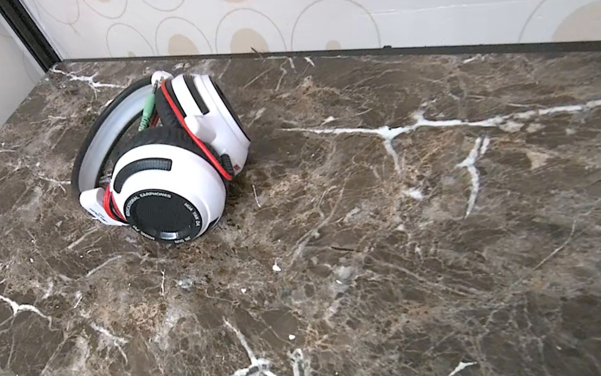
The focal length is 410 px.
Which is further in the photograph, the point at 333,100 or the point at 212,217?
the point at 333,100

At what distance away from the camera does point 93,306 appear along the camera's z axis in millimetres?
346

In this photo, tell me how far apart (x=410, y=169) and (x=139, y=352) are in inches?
10.20

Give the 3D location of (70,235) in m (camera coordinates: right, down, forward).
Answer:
(-0.254, 0.047, 0.412)

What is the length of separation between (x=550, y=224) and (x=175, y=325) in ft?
0.874

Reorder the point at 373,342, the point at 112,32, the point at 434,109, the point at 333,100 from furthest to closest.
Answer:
the point at 112,32
the point at 333,100
the point at 434,109
the point at 373,342

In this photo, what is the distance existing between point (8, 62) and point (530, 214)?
0.788 metres

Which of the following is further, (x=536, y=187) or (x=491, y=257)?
(x=536, y=187)

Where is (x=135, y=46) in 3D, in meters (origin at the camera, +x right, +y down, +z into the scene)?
(-0.261, -0.210, 0.639)

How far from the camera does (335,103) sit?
1.432 feet

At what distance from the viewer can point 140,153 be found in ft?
1.000

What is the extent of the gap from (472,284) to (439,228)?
44 millimetres

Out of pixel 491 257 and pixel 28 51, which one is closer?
pixel 491 257

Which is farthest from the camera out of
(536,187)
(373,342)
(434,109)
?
(434,109)

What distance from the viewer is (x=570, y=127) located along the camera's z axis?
1.181 ft

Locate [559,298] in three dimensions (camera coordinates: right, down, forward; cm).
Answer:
(14.5, 6.3, 28.4)

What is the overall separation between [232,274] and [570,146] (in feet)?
0.822

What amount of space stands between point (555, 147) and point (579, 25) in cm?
13.5

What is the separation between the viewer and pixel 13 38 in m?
0.677

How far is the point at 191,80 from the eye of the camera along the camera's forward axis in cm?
35.6

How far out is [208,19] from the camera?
0.558 meters

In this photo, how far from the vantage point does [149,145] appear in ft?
1.006

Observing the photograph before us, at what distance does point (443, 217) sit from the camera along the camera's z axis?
334mm
